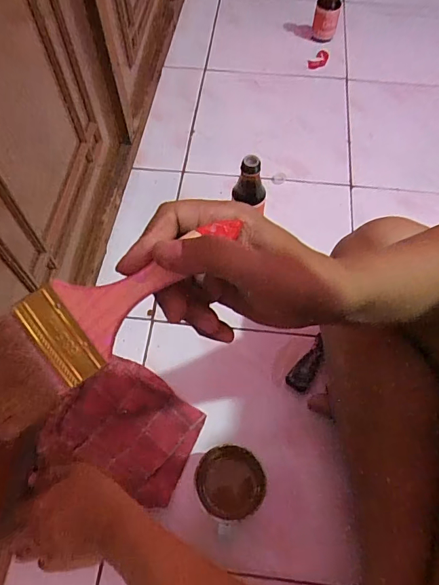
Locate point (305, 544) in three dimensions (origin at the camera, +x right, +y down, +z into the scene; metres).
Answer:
(0.102, 0.297, 0.494)

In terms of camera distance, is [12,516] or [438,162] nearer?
[12,516]

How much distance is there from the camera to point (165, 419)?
544 mm

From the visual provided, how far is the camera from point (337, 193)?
0.766 m

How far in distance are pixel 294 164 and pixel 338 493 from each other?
22.13 inches

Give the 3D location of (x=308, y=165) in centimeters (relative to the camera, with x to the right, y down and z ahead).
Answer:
(17.3, -24.8, 82.7)

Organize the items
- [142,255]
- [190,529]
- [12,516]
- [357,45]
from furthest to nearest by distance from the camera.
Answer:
[357,45] > [190,529] > [12,516] > [142,255]

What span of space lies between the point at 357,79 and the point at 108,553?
978 mm

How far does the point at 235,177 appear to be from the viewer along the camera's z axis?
777 mm

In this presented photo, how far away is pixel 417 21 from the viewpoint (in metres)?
1.086

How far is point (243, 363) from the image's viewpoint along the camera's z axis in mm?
597

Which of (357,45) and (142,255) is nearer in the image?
(142,255)

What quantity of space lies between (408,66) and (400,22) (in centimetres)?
15.0

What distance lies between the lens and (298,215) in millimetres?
769

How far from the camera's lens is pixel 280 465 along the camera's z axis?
53.5 centimetres

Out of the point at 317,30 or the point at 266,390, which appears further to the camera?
the point at 317,30

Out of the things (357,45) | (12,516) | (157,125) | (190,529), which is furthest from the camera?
(357,45)

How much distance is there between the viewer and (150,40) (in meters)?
0.796

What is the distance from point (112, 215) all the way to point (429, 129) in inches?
28.08

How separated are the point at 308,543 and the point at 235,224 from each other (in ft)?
1.396

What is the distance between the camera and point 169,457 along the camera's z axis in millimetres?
524

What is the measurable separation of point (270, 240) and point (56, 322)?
132 mm

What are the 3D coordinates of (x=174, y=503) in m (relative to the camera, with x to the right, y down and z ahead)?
(-0.054, 0.253, 0.504)
